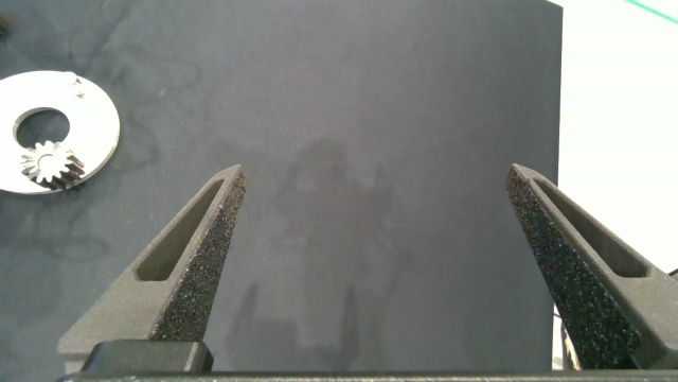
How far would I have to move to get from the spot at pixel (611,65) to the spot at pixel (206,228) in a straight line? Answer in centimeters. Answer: 73.0
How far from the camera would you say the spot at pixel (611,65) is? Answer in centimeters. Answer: 58.1
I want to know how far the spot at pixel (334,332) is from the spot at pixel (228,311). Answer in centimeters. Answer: 11.1
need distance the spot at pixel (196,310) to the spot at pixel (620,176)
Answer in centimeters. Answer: 62.1
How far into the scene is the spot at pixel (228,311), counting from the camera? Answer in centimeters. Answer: 34.6
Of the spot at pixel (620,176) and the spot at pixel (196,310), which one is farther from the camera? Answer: spot at pixel (620,176)
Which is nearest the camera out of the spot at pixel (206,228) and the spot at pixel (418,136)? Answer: spot at pixel (206,228)
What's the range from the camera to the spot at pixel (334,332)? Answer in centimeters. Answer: 36.2
